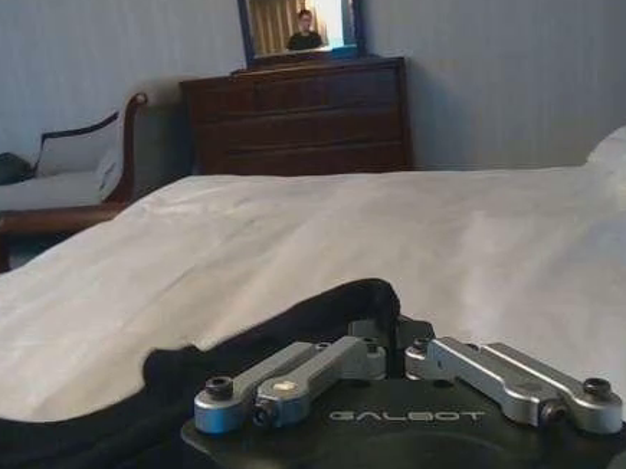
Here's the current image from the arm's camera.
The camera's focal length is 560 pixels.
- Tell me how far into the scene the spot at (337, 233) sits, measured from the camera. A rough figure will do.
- ~0.9 meters
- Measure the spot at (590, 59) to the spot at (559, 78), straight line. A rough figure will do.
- ~0.2 meters
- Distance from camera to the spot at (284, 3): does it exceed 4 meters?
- no
